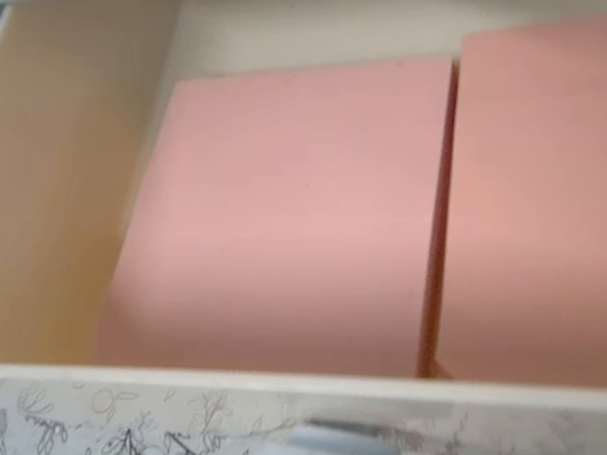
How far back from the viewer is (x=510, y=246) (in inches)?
4.44

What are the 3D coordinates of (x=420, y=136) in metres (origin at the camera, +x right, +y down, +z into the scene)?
(0.026, -0.019, 0.128)

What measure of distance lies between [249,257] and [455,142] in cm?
5.1

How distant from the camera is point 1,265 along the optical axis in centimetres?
13.6

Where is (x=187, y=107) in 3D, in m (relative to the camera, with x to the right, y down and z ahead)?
(-0.029, -0.029, 0.159)

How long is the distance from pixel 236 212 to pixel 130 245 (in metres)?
0.03

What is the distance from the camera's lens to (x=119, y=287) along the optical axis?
0.14 metres

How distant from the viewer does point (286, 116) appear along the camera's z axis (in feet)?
0.48

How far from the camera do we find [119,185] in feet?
0.55

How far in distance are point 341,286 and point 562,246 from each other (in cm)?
4.4

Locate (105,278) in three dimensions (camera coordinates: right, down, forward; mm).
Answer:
(-51, 12, 161)

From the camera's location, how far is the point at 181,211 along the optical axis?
14.6 cm

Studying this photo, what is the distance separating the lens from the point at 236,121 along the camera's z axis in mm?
151

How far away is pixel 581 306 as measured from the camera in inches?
4.09

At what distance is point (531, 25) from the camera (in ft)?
0.42

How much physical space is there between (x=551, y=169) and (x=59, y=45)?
119 mm

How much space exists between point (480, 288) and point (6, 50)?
114 mm
